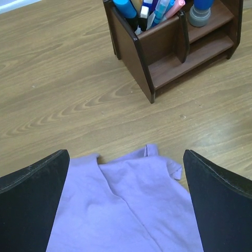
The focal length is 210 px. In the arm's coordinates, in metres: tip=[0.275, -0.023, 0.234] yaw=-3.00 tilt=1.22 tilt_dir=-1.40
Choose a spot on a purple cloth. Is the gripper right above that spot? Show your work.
Purple cloth: pixel (133, 204)
Where the gripper would land: (141, 180)
Error right in the image: about -0.016 m
Error up in the image: about -0.036 m
Image right, in the arm's axes = (cos(yaw), sin(yaw)) = (cos(-3.00), sin(-3.00)) = (-0.990, -0.141)
Image up, in the arm's axes = (-sin(yaw), cos(yaw)) = (0.141, -0.990)
Move = error right * image right + error up * image up = -0.016 * (-0.990, -0.141) + (-0.036) * (0.141, -0.990) = (0.011, 0.038) m
New position = tip + move = (0.275, -0.023) + (0.011, 0.038) = (0.286, 0.015) m
Length of the move = sqrt(0.011^2 + 0.038^2) = 0.040 m
Lined up (within 0.02 m)? 0.040 >= 0.02, so no
